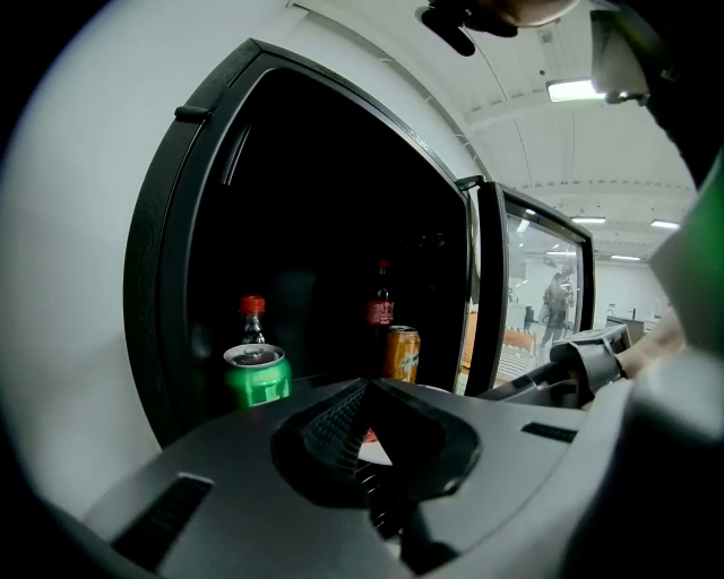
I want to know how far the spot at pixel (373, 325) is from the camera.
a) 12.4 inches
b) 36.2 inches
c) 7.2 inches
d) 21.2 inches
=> a) 12.4 inches
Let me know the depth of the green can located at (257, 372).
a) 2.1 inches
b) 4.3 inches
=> b) 4.3 inches
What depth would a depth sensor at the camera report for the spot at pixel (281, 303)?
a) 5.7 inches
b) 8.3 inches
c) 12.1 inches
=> c) 12.1 inches
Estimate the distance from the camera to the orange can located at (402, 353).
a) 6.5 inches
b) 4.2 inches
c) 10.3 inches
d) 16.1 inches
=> c) 10.3 inches
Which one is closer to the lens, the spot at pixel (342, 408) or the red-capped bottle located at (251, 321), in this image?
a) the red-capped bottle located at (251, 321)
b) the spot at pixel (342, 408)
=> b) the spot at pixel (342, 408)
